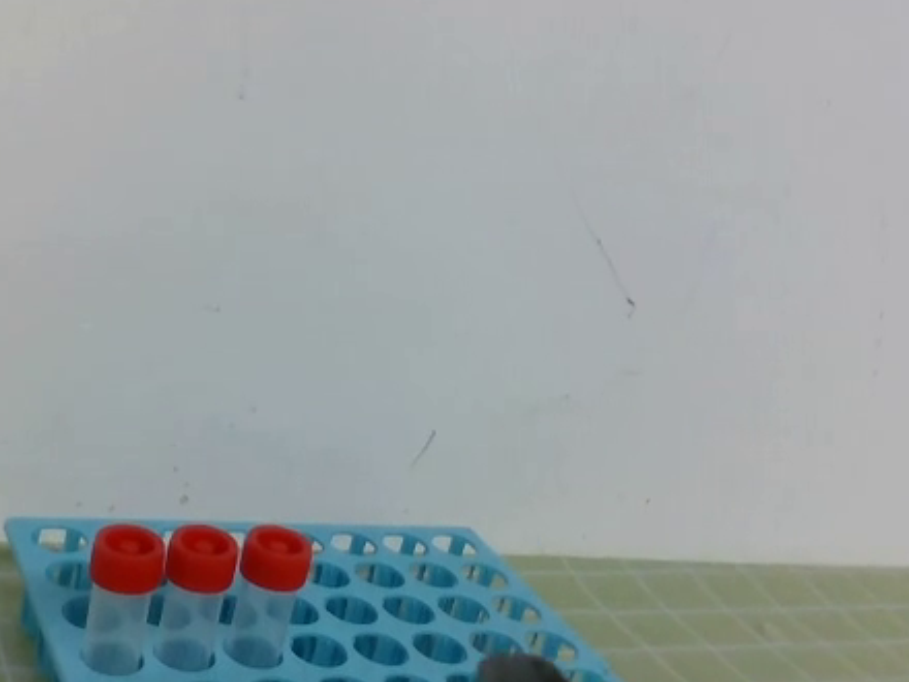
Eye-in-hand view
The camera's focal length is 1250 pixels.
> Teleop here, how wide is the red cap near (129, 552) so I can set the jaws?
Best guess: 3.0 centimeters.
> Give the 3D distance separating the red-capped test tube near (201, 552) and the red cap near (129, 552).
Around 3.3 centimeters, point to point.
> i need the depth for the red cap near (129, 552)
I'd say 52.2 centimeters.
